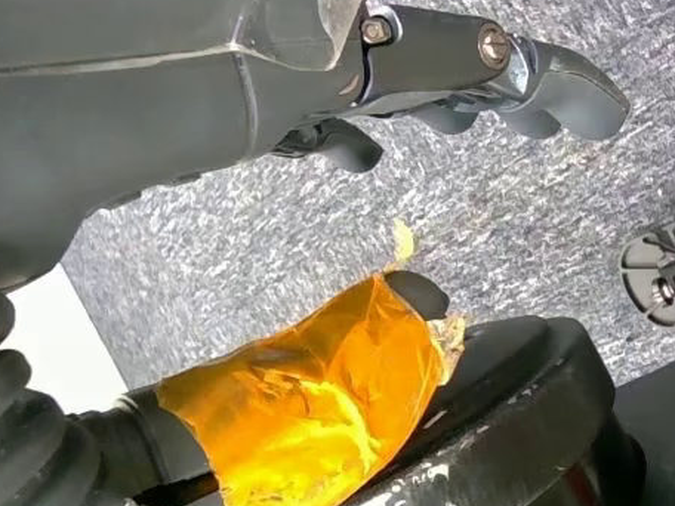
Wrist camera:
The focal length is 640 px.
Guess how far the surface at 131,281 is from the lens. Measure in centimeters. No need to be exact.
About 144 centimeters.
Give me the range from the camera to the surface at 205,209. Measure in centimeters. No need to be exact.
That's 120 centimeters.
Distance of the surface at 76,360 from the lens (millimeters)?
Its depth is about 1582 millimeters.
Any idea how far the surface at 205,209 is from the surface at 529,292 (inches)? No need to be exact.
roughly 26 inches
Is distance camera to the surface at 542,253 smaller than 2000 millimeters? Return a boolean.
true
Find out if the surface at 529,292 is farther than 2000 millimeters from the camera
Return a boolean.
false
